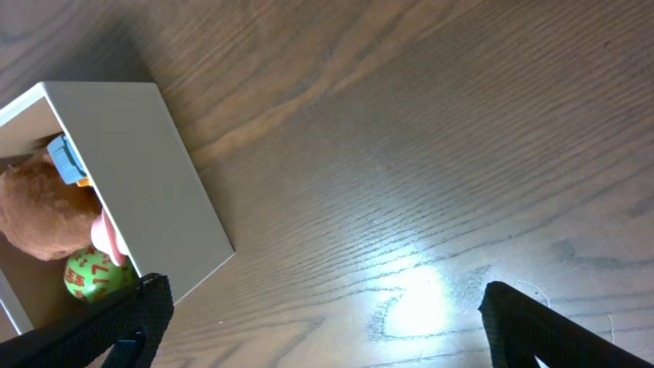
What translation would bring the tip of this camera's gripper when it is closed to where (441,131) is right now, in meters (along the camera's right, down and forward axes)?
(0.090, -0.074, 0.157)

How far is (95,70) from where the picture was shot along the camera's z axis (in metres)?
0.34

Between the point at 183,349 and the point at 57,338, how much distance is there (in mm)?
403

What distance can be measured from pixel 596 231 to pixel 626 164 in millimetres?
51

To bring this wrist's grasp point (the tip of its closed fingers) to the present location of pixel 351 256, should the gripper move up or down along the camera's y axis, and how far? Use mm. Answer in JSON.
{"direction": "down", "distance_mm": 32}

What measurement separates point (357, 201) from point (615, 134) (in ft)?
0.61

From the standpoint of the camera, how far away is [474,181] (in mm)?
254

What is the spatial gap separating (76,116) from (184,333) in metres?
0.28

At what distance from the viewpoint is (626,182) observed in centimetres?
22.5

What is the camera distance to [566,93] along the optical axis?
22.2 cm

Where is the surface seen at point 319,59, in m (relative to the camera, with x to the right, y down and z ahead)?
(-0.004, -0.099, 0.266)

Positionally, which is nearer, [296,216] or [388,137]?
[388,137]

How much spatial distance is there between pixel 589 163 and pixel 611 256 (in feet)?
0.24

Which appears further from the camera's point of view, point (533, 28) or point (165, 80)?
point (165, 80)

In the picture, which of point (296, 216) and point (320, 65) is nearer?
point (320, 65)

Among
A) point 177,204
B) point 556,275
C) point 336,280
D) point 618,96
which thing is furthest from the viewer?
point 336,280

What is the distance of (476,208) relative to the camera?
0.848 ft

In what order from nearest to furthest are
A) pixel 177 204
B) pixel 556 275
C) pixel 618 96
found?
pixel 618 96, pixel 556 275, pixel 177 204

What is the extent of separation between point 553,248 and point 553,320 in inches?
8.61

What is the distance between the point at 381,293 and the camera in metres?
0.30

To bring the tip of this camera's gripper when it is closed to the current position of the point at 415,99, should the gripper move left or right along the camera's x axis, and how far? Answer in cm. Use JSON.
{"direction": "right", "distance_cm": 7.0}

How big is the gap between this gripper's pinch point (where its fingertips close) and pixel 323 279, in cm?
23.0

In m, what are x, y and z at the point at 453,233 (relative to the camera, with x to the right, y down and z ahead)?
(0.105, 0.041, 0.269)

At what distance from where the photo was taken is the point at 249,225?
0.33m

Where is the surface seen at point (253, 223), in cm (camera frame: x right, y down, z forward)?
(-6.9, 4.0, 32.5)

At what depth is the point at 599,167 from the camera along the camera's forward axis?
0.745ft

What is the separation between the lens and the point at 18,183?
294 mm
